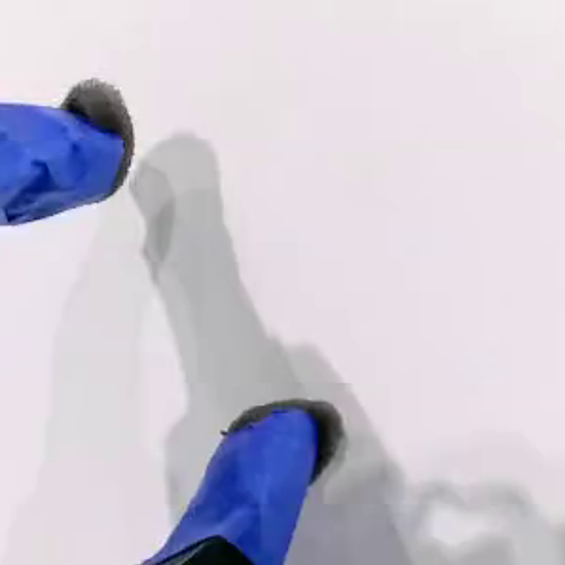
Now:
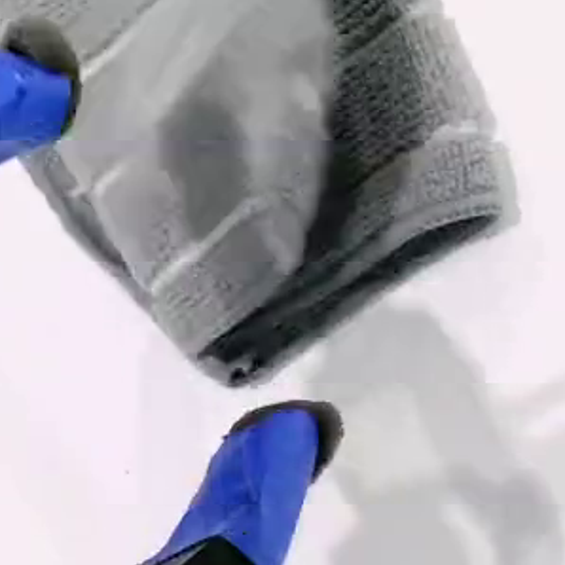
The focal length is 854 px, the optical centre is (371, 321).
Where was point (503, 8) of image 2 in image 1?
out of view
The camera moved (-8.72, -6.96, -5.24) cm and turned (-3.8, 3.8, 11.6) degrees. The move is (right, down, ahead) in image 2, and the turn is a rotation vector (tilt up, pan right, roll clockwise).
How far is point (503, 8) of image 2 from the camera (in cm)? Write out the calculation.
Match in image 1: out of view, so can't triangulate
Depth by eye: about 17.0 cm
